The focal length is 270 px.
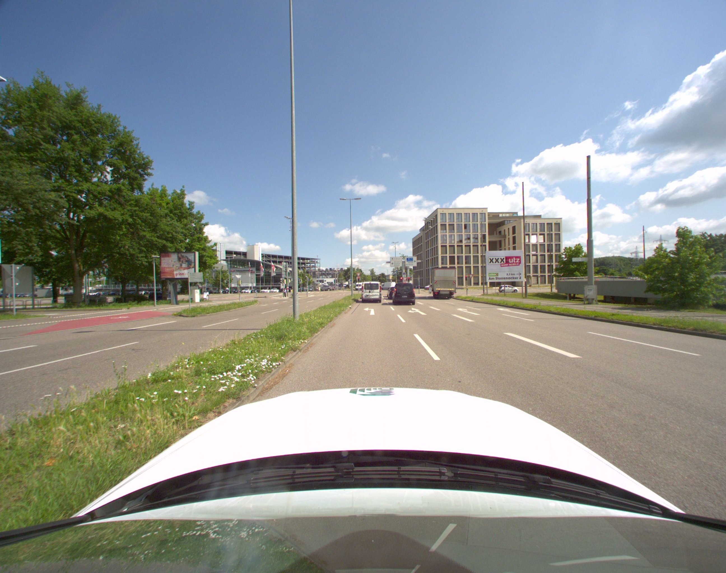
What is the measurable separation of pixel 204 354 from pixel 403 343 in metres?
4.51

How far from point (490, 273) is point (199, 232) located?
136 ft

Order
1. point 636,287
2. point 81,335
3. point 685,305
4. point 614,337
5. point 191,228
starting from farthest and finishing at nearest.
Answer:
point 191,228 > point 636,287 > point 685,305 > point 81,335 > point 614,337

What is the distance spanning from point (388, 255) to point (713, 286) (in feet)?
125

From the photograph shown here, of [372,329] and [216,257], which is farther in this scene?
[216,257]

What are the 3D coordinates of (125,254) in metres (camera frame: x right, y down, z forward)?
(-25.27, -3.14, 28.26)

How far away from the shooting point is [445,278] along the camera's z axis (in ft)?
106

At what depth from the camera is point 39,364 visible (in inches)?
230

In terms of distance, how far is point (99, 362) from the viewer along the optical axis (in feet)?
19.2

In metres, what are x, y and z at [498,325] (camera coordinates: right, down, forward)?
(4.99, 1.53, 10.42)

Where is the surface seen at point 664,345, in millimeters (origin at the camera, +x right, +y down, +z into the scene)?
(7313, 1487, 6697)

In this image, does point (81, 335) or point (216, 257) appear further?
point (216, 257)

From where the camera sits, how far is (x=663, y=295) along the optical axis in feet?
50.3

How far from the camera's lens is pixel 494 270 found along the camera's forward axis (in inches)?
1463

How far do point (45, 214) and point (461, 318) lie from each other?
27487 millimetres

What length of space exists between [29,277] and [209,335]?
31.8m

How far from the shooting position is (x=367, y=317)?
1318 cm

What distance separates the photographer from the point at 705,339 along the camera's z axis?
24.6 ft

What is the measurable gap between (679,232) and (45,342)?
27.9m

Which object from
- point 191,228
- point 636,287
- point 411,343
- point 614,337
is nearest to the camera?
point 411,343

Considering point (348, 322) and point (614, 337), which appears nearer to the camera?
point (614, 337)

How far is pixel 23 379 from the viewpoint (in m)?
4.82

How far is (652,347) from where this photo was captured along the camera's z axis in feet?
21.5
